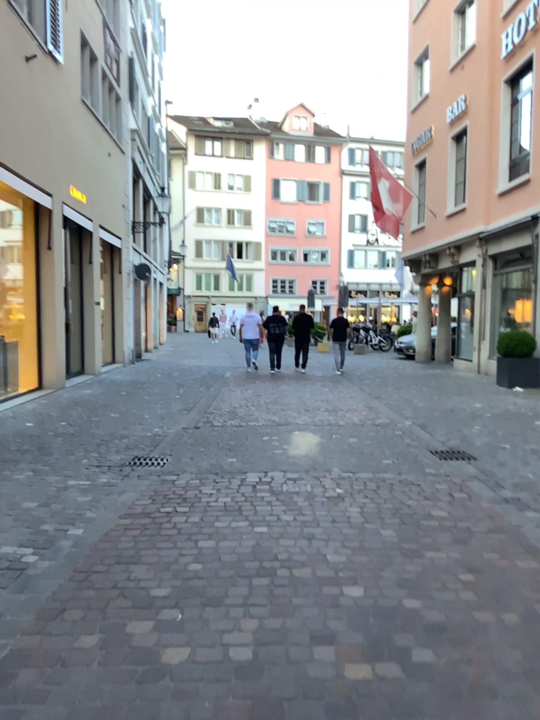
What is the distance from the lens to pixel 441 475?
4.63m

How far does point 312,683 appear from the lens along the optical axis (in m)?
2.01

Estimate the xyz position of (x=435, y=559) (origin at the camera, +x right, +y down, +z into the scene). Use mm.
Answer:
(861, 1070, 3061)

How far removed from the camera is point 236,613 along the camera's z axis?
2504 mm

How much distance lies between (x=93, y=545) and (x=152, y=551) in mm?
365

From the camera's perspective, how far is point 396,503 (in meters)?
3.98

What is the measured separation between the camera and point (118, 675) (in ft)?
6.87

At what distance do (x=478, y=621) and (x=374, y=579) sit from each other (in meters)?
0.53

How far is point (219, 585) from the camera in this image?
2781mm

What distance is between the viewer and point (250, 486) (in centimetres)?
436

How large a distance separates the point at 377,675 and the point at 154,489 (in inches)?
101

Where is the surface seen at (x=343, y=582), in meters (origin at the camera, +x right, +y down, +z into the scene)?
(0.35, 1.08, 2.79)

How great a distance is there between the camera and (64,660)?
2.19 metres

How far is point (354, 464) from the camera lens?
196 inches

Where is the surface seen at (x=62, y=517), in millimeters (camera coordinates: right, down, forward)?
(-1316, 1051, 3775)
